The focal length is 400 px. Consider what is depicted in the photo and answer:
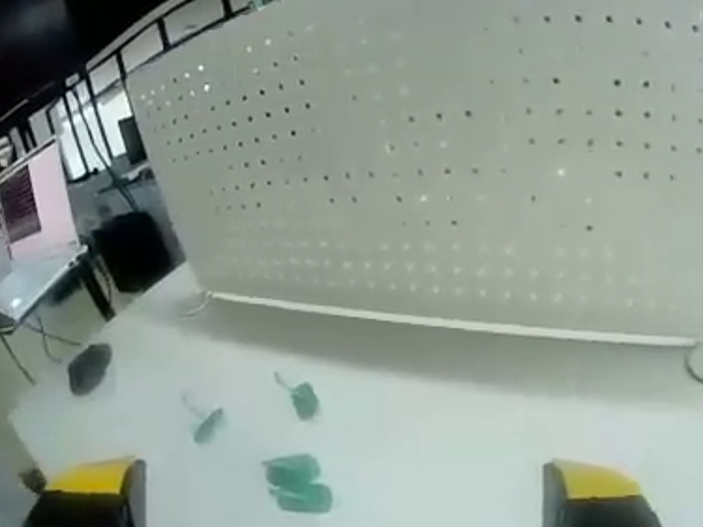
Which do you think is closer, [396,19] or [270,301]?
[396,19]

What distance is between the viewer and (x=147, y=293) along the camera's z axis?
69.2cm

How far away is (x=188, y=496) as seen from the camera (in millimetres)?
289

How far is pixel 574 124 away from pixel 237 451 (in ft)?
1.352

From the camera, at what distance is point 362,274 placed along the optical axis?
450 mm

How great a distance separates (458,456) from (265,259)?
34.1cm

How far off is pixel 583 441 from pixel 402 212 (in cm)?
27.0

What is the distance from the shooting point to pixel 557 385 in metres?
0.321

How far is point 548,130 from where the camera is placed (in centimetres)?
28.4

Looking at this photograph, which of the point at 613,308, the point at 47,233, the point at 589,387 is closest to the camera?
the point at 589,387

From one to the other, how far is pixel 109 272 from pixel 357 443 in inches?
112.50

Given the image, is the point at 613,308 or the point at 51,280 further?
the point at 51,280

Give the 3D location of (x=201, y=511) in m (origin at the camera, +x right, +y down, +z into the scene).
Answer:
(-0.127, 0.211, 0.274)

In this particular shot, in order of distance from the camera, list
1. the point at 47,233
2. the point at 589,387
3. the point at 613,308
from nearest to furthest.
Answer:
the point at 589,387, the point at 613,308, the point at 47,233

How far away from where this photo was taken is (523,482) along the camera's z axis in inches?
9.72

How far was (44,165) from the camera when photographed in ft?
2.072

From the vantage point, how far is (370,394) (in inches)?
14.54

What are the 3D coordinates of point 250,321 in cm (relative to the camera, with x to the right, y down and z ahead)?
(-13.9, 8.0, 53.0)

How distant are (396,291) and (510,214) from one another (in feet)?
0.522

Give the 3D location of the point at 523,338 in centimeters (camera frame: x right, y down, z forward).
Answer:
(18.3, 7.8, 38.7)

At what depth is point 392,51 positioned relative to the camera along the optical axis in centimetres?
30.7

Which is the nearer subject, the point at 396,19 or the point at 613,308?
the point at 396,19

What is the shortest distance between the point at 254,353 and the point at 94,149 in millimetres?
6072
